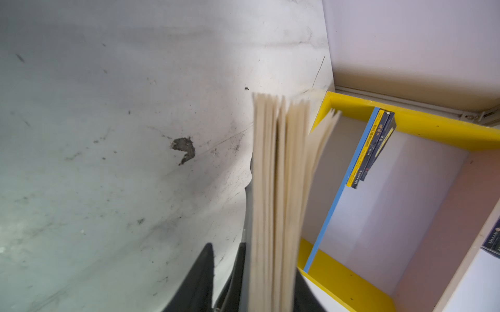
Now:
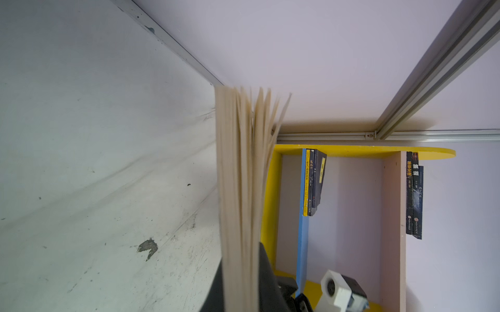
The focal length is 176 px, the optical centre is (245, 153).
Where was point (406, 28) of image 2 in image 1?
out of view
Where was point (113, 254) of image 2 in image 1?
[138, 134]
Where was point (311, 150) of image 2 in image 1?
[386, 111]
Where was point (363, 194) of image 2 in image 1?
[423, 186]
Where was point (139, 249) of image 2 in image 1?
[173, 146]
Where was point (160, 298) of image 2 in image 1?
[186, 215]
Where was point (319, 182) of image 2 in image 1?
[375, 155]
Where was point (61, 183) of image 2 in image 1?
out of view
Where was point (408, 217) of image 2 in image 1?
[497, 229]
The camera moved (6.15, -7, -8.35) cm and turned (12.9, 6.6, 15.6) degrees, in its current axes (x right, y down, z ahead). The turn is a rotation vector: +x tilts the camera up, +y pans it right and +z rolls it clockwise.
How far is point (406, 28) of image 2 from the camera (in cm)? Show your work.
Same point in image 1: out of view, so can't triangulate
Depth ~ 23.2 cm
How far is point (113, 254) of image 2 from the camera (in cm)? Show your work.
Same point in image 1: (138, 134)
Lens distortion: small, but non-square pixels can throw off triangulation
Depth ~ 20.2 cm
